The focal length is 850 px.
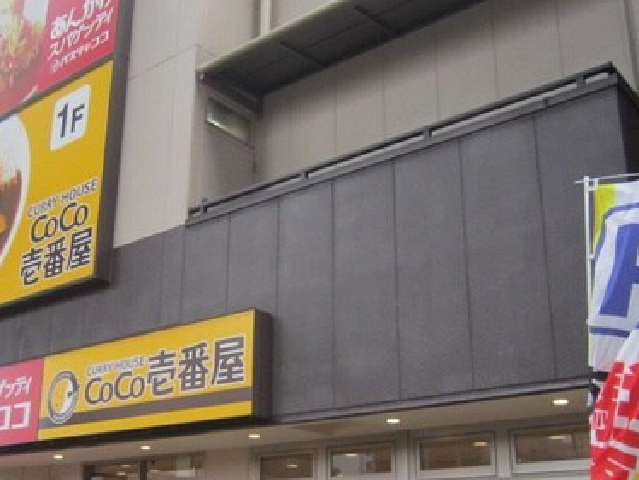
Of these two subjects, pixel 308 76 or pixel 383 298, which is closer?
pixel 383 298

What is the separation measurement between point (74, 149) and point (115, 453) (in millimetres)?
4372

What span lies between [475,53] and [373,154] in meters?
1.99

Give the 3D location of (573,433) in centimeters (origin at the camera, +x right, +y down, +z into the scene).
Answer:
(236, 180, 793)

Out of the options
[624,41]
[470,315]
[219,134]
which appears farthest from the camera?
[219,134]

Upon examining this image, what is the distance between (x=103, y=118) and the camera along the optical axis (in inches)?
466

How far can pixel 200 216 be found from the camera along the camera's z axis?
409 inches

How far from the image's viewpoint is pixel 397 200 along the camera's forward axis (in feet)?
28.0

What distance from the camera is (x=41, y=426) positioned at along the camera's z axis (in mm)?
10681

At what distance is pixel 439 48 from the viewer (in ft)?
35.3

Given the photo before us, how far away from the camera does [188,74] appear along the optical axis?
11.5 metres

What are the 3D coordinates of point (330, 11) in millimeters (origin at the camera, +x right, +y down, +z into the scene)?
(126, -2792, 10551)

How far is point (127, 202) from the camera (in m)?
11.4

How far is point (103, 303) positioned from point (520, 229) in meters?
5.87

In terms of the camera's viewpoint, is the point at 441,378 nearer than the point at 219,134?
Yes

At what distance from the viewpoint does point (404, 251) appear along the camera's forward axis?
27.2 ft

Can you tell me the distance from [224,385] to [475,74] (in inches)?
187

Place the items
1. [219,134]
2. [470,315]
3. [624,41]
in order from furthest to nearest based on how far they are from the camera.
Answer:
[219,134], [624,41], [470,315]

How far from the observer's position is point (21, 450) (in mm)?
11306

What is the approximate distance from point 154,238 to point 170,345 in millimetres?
1729

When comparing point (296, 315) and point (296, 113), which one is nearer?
point (296, 315)

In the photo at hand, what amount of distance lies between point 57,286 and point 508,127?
6523mm

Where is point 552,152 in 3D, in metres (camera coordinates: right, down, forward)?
(2.04, -0.76, 7.60)
